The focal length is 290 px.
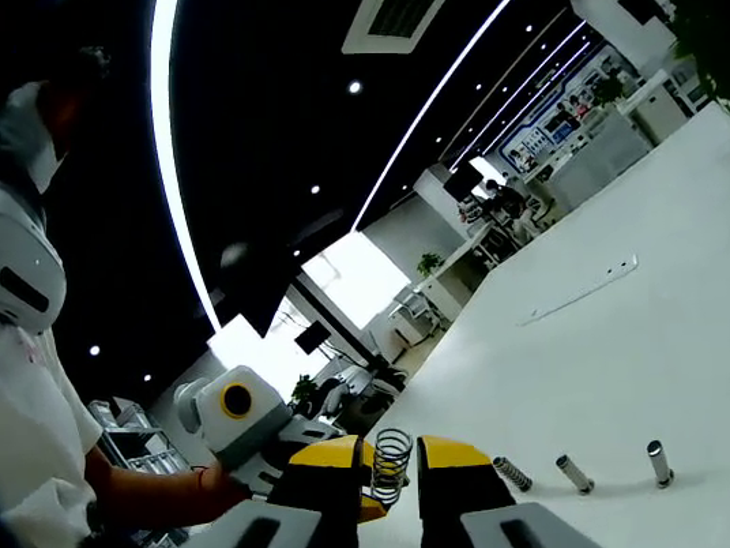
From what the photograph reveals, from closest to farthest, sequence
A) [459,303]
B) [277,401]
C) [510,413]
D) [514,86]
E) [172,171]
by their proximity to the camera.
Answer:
[277,401] → [510,413] → [172,171] → [459,303] → [514,86]

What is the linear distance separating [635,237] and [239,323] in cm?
500.0

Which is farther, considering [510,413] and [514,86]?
[514,86]

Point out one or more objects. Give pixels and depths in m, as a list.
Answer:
- spring (510, 475): 0.202 m

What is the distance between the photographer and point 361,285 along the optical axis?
551.6cm

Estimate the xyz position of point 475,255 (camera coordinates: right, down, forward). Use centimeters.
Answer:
(166.6, -30.2, 411.6)

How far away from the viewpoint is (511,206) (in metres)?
4.004

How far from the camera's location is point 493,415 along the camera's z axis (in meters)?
0.369

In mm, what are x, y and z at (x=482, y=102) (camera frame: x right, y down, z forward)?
(2273, -3577, 4765)

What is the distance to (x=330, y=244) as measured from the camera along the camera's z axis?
5721 millimetres

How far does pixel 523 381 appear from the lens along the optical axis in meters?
0.379

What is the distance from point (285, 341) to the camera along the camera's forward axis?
457.8 cm

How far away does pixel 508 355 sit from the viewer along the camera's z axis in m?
0.492

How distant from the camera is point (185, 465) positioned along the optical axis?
2209mm

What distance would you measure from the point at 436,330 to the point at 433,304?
55.8cm

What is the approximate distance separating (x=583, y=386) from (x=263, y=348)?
4.733 meters

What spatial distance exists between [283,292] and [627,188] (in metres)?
1.156

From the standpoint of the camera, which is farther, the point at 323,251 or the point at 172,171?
the point at 323,251
